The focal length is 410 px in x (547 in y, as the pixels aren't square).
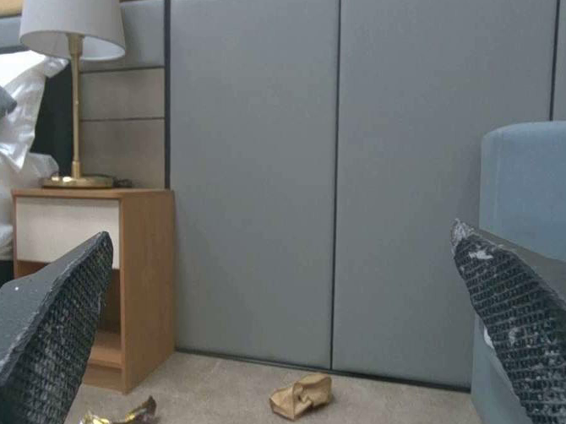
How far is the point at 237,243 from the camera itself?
1.23 meters

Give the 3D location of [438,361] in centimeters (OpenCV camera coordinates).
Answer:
(42.5, 30.8, 115.1)

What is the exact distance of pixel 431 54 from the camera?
991mm

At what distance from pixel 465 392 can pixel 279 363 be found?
1.804ft

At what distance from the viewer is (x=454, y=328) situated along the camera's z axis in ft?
3.68

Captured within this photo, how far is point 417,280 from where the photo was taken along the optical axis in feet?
3.67

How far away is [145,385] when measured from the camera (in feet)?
3.75

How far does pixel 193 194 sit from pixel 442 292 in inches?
28.65

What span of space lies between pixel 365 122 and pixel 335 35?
17.7 centimetres

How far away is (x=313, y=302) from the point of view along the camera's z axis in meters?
1.20

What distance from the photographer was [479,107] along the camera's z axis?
0.99 m

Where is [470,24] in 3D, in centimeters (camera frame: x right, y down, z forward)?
(41.4, -31.2, 95.9)

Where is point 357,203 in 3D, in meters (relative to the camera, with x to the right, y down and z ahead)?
(0.196, -0.016, 1.113)

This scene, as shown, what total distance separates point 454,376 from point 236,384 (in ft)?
2.03

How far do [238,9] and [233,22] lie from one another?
2.8 cm

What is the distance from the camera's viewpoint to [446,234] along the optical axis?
3.535 feet

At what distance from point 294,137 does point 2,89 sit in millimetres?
784

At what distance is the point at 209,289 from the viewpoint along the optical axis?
1.28m
